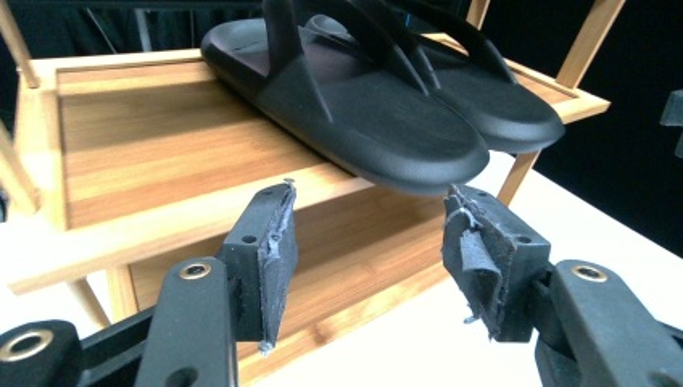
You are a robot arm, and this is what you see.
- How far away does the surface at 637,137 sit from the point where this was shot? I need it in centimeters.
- 93.6 centimeters.
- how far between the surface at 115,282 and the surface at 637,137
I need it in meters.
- 1.203 meters.
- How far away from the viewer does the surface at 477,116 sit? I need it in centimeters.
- 22.0 centimeters.
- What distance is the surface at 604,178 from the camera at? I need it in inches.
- 40.2 inches.
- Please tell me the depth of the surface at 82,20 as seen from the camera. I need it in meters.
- 1.215 meters.
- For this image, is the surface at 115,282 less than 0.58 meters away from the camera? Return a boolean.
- True
